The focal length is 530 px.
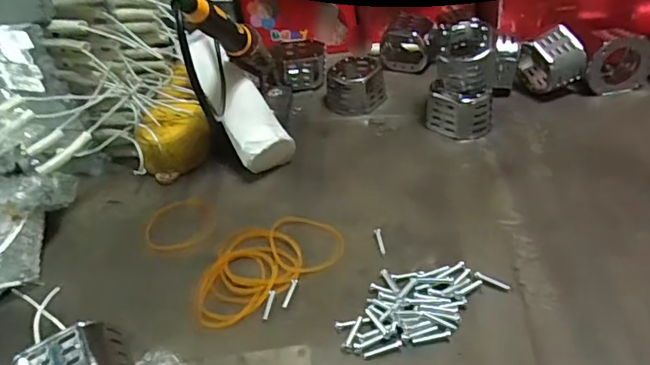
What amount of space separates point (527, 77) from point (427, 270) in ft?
0.871

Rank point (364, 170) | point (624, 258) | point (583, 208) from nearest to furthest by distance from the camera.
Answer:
point (624, 258)
point (583, 208)
point (364, 170)

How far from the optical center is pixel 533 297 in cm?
32.4

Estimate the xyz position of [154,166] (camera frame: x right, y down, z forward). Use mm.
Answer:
(-146, -14, 453)

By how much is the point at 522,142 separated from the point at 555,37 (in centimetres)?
11.2

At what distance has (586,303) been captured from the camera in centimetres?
31.6

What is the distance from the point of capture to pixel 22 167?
14.91 inches

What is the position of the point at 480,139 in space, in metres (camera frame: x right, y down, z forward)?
(0.133, -0.036, 0.454)

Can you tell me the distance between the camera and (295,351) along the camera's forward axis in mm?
306

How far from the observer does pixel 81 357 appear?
0.880 feet

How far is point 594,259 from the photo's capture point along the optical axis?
342 millimetres

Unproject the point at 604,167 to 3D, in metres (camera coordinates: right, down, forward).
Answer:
(0.213, -0.012, 0.406)

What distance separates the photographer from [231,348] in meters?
0.315

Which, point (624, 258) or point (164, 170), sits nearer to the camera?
point (624, 258)

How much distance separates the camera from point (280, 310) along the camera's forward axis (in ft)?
1.096

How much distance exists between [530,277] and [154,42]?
1.332 feet

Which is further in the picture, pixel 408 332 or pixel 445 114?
pixel 445 114

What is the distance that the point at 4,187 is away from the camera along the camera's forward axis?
36.5 centimetres

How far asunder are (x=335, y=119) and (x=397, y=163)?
0.098 m

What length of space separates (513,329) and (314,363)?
0.116 metres

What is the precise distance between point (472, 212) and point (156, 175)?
261 millimetres

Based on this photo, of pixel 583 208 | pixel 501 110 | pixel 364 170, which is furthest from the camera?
pixel 501 110

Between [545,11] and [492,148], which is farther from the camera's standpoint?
[545,11]
